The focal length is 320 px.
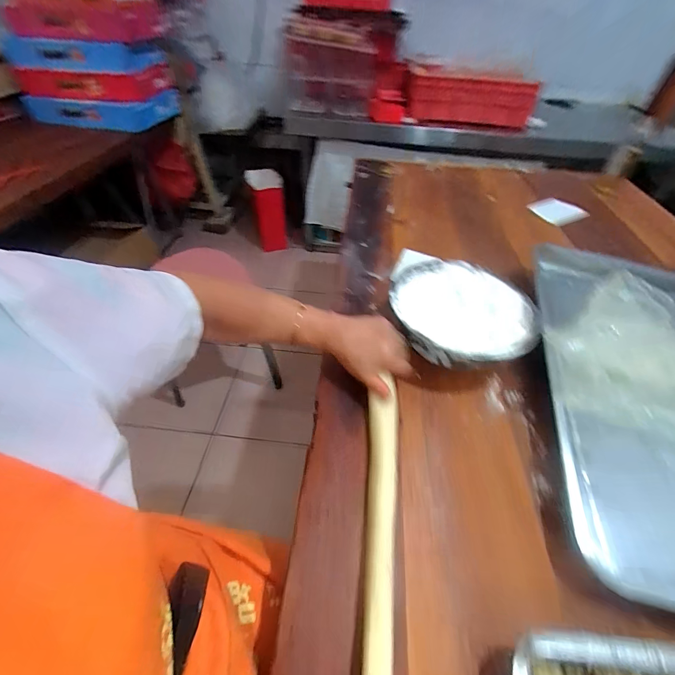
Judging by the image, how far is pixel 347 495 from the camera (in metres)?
0.388

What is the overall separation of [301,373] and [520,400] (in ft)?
3.017

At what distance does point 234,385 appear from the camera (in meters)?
1.301

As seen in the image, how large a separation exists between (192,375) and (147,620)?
1220mm

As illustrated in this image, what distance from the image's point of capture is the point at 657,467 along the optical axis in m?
0.417

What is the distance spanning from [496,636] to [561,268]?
65.2 cm

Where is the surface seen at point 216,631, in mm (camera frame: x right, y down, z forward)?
(-114, 277, 306)

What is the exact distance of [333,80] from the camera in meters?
1.305

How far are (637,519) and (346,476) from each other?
355 millimetres

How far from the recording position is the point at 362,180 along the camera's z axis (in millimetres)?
1111

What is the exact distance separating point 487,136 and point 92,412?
1.604 meters

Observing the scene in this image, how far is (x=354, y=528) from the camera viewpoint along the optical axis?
36.3 centimetres

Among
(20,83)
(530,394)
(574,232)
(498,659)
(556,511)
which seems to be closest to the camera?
(498,659)

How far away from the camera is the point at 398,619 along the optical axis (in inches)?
12.26

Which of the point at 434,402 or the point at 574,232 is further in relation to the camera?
the point at 574,232

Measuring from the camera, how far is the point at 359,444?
426 millimetres

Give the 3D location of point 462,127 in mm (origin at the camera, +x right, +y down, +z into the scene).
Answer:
(505, -845, 1308)

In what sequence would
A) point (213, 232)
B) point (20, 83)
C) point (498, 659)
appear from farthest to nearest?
1. point (213, 232)
2. point (20, 83)
3. point (498, 659)

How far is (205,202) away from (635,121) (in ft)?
7.498

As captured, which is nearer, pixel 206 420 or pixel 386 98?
pixel 206 420

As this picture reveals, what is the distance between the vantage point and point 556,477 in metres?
0.414

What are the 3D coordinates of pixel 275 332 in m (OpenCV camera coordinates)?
(-0.088, -0.007, 0.458)

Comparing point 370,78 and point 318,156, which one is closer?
point 370,78
